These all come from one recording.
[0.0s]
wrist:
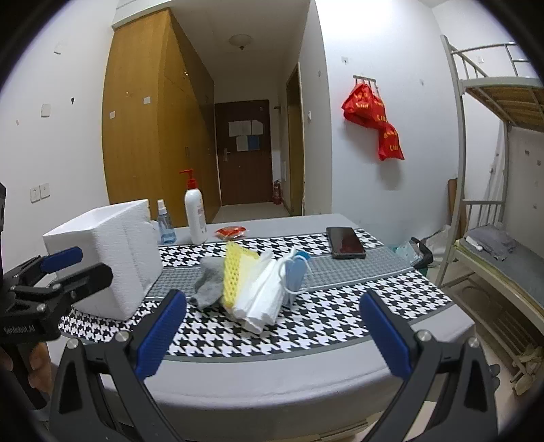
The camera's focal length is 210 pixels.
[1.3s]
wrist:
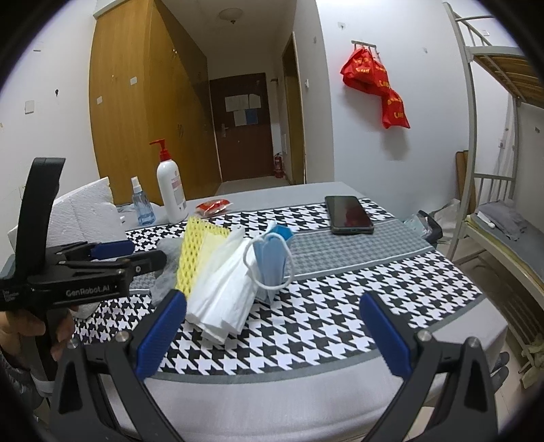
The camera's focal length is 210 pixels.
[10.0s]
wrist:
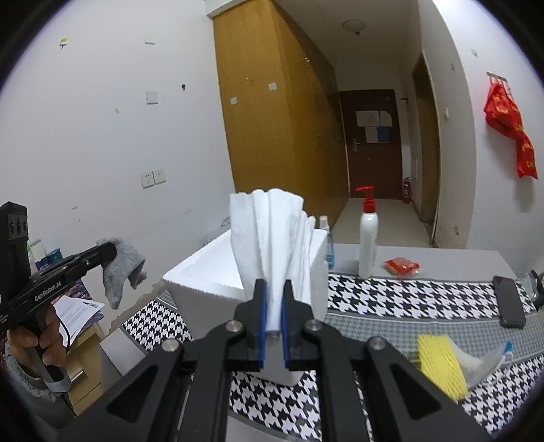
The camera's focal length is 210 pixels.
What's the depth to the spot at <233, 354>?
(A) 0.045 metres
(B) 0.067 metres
B
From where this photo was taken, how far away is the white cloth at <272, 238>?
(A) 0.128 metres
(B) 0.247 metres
A
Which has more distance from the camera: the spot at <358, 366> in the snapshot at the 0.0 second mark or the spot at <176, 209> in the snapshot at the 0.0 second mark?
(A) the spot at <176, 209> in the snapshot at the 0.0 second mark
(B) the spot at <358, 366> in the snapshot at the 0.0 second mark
A
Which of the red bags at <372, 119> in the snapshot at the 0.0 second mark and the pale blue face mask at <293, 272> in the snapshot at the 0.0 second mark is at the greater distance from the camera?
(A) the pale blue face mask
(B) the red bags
B
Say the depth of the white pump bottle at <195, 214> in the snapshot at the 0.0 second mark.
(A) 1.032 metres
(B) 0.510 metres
B
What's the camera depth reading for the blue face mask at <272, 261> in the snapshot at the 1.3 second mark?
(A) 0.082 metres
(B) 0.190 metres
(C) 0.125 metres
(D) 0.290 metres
B
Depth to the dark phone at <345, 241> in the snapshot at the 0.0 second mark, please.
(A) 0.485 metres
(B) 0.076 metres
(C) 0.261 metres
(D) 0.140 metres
A
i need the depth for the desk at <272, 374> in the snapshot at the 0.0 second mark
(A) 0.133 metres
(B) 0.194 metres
B
